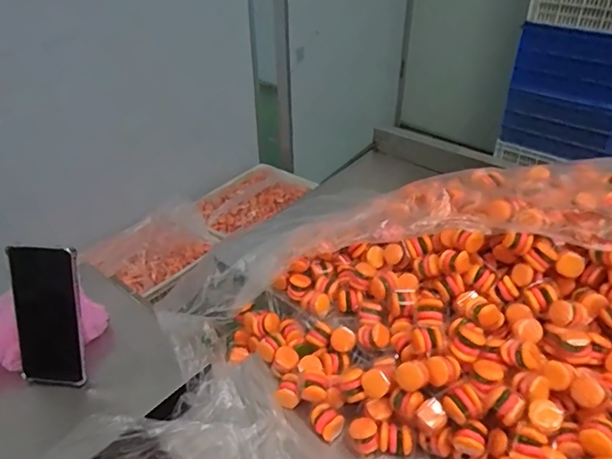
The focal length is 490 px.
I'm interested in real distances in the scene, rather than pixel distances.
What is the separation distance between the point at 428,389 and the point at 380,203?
27.1cm

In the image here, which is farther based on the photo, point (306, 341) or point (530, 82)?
point (530, 82)

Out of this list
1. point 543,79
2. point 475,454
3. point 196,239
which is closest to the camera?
point 475,454

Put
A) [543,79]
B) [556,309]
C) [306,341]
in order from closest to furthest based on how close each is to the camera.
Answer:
[556,309]
[306,341]
[543,79]

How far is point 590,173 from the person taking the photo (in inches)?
26.31

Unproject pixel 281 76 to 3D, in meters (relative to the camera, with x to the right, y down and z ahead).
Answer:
(-0.101, -0.615, 1.967)

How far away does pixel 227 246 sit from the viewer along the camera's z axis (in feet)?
2.537

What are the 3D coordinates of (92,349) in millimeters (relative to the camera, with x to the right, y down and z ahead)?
(-272, 153, 614)

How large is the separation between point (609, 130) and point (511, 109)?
37.6cm

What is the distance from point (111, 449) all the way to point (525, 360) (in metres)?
0.434

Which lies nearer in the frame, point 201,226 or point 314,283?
point 314,283

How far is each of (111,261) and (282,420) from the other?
3.656ft

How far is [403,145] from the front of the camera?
3.255 ft

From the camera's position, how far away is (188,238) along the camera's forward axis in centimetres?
166.6

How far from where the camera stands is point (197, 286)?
28.22 inches

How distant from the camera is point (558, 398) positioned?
1.674 feet

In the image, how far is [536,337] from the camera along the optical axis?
21.20 inches

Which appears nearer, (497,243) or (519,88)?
(497,243)

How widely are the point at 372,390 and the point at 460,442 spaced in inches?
3.91

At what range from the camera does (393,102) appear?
2.721 meters

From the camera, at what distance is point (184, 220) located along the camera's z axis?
164.9 cm

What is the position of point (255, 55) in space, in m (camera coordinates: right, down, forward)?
(-0.200, -0.687, 1.931)

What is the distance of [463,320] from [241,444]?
28.5 cm
